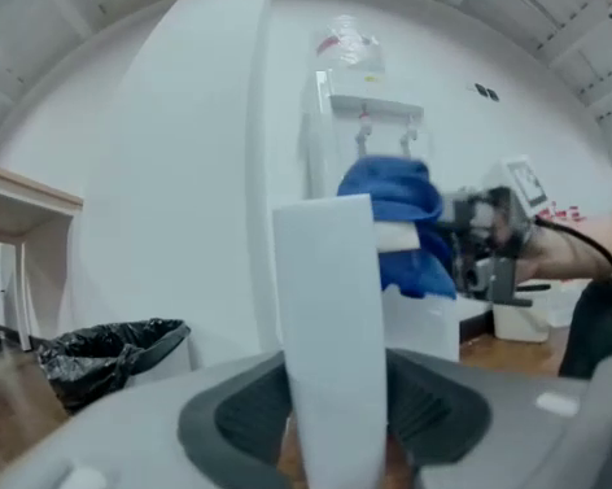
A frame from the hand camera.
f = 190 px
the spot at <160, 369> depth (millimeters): 214
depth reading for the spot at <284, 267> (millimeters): 76
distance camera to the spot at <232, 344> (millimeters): 353
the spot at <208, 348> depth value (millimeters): 348
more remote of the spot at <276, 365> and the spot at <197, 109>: spot at <197, 109>
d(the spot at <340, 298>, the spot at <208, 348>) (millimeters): 396
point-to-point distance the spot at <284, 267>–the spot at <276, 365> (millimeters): 44
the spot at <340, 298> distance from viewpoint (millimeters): 73
